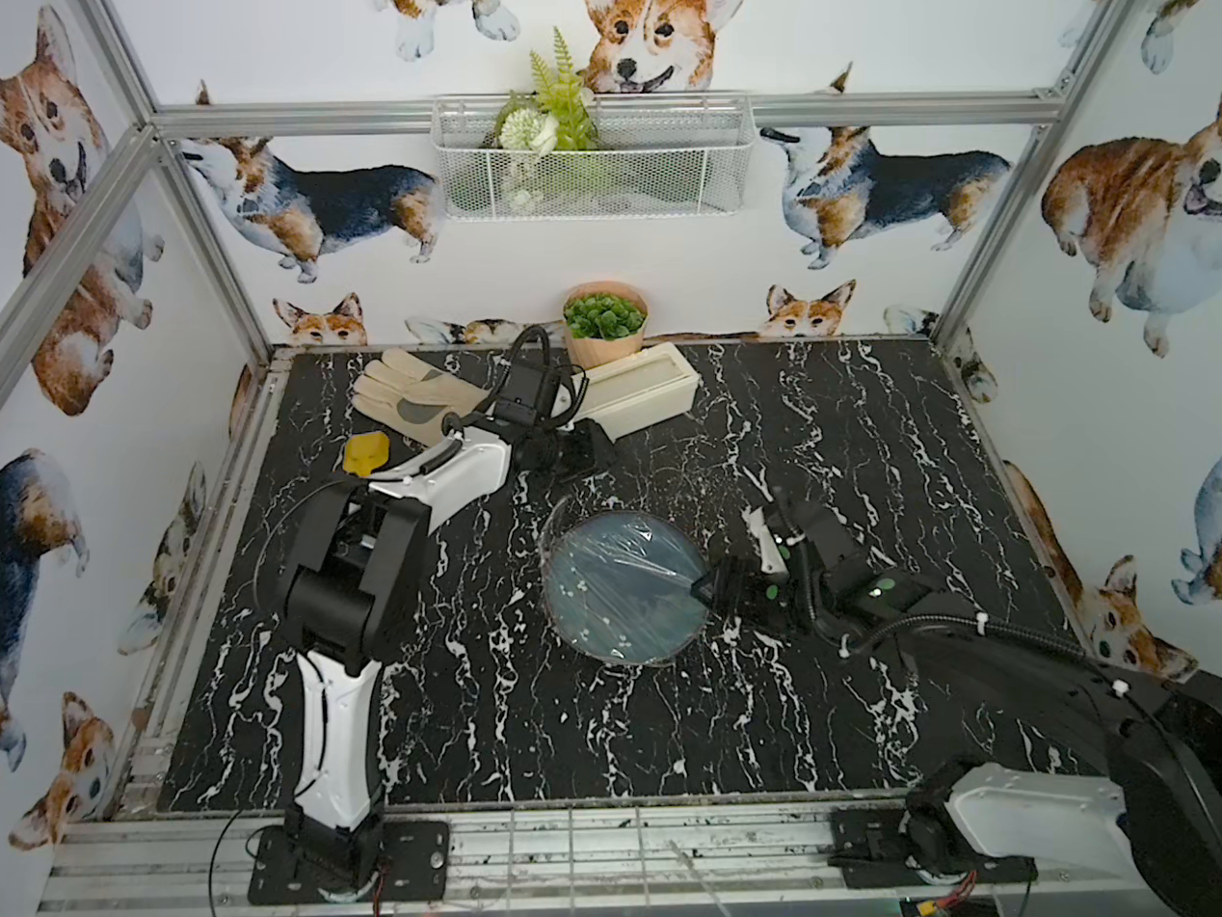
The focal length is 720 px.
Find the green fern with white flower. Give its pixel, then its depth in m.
(550, 113), 0.836 m
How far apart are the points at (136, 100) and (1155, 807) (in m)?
1.189
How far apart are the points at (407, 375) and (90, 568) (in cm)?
52.1
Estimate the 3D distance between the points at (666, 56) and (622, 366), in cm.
43.2
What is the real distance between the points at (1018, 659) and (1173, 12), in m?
0.768
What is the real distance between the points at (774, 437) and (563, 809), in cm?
60.8
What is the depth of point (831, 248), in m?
1.152
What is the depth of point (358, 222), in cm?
108.5
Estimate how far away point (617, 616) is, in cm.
90.4
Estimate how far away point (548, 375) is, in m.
0.821
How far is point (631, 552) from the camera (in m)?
0.971
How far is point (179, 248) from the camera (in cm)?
104.1
